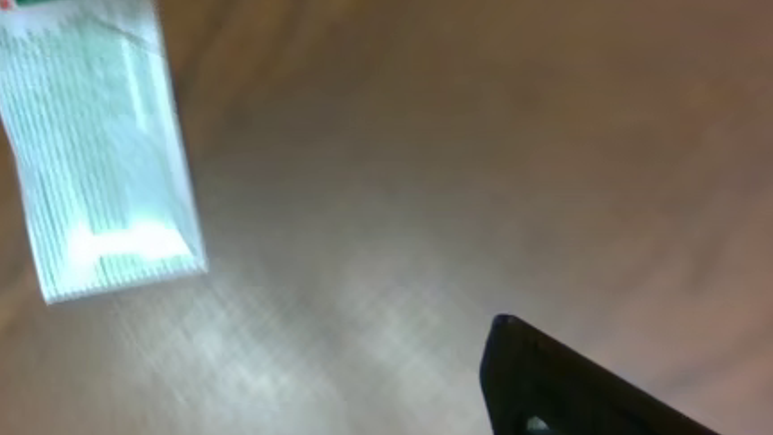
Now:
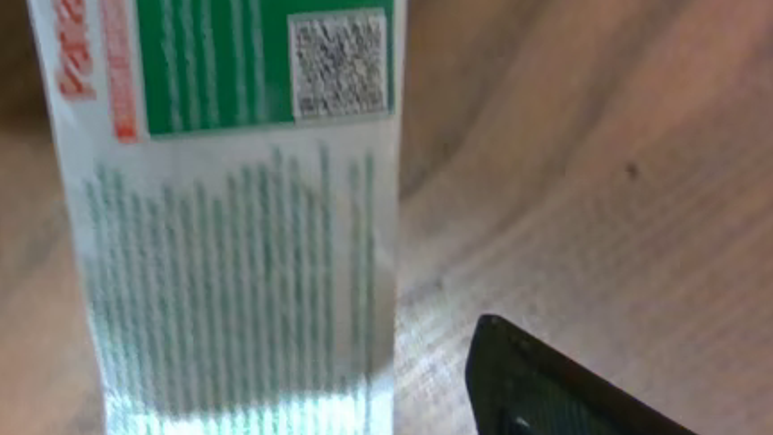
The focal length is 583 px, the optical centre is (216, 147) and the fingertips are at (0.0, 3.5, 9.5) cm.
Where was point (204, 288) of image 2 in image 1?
[57, 86]
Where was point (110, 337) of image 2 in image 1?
[13, 122]
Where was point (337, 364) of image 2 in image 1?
[139, 127]
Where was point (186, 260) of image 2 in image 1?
[45, 71]
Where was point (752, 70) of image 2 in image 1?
out of view
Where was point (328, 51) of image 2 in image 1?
out of view
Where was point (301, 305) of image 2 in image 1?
[111, 92]
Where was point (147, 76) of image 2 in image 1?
out of view
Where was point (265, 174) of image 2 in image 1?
[78, 20]
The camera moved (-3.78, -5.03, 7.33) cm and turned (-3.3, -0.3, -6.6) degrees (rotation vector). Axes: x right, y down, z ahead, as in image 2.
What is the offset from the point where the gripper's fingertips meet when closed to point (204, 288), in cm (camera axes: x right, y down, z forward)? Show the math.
In image 1: (57, 86)
Lens distortion: small
With the camera's turn undone = (57, 86) rotated by (3.3, 0.3, 6.6) degrees = (69, 34)
Shift in y = 34 - 288 = -254 px
Pixels from centre = 34 - 147 = -113 px
Depth = (focal length * move down - pixels from centre * move ahead) / shift = (583 * (-5.03) - (-113) * 7.33) / (-254) = (-2932.49 - (-828.29)) / (-254) = -2104.2 / (-254) = 8.3 cm
Right of the camera = (x - centre x) * depth / focal length = (204 - 216) * 8.3 / 583 = -0.2 cm
Down from the camera = (y - centre y) * depth / focal length = (288 - 147) * 8.3 / 583 = 2.0 cm
Offset = (right, down, depth) - fingertips = (-0.2, 2.0, 8.3) - (0.0, 3.5, 9.5) = (-0.2, -1.5, -1.2) cm
Between the fingers? no
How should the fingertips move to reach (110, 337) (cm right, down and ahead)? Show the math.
In image 1: (13, 122)
Lens distortion: small
With the camera's turn undone = (13, 122) rotated by (3.3, 0.3, 6.6) degrees = (22, 65)
Shift in y = 65 - 337 = -272 px
Pixels from centre = 65 - 147 = -82 px
Depth = (focal length * move down - pixels from centre * move ahead) / shift = (583 * (-5.03) - (-82) * 7.33) / (-272) = (-2932.49 - (-601.06)) / (-272) = -2331.43 / (-272) = 8.6 cm
Right of the camera = (x - centre x) * depth / focal length = (110 - 216) * 8.6 / 583 = -1.6 cm
Down from the camera = (y - centre y) * depth / focal length = (337 - 147) * 8.6 / 583 = 2.8 cm
Offset = (right, down, depth) - fingertips = (-1.6, 2.8, 8.6) - (0.0, 3.5, 9.5) = (-1.6, -0.7, -0.9) cm
Between the fingers? yes
